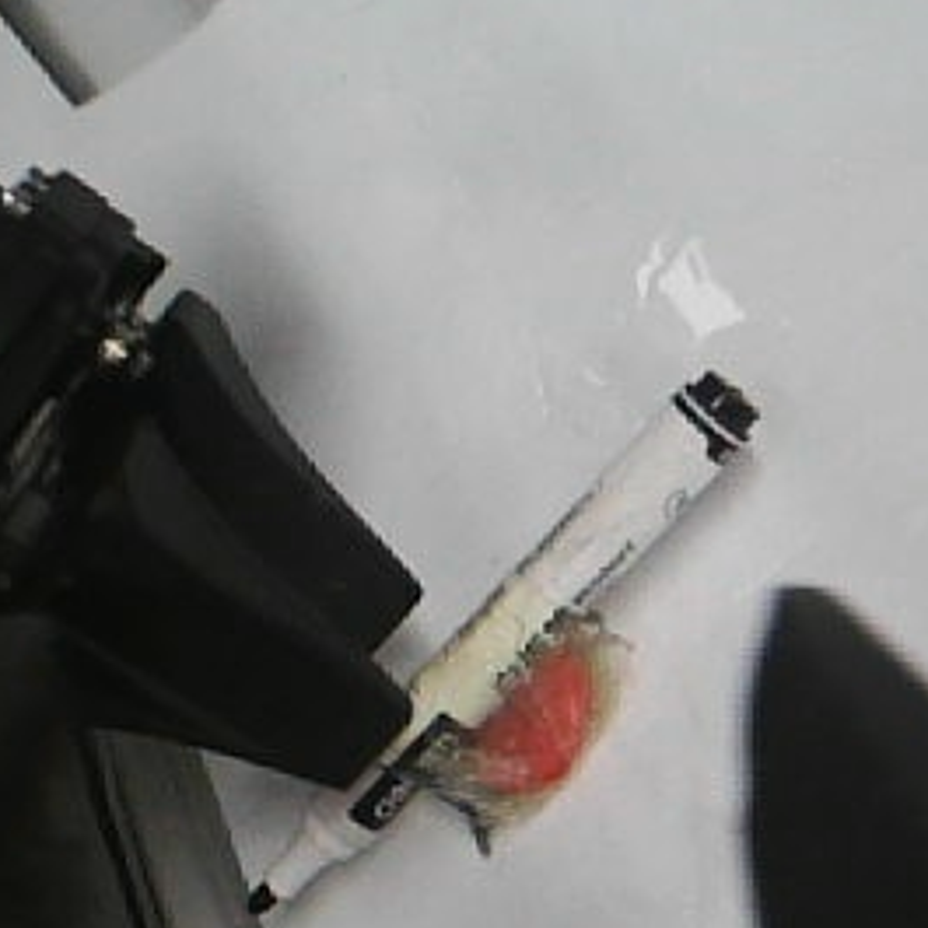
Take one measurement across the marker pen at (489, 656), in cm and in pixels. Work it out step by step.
Actual span ≈ 14.3 cm
Endpoints: (252, 910), (737, 391)
Span in pixels = √((737 − 252)² + (910 − 391)²) = 710 px
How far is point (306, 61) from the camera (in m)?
0.450
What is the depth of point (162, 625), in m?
0.267
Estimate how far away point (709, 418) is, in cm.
30.7
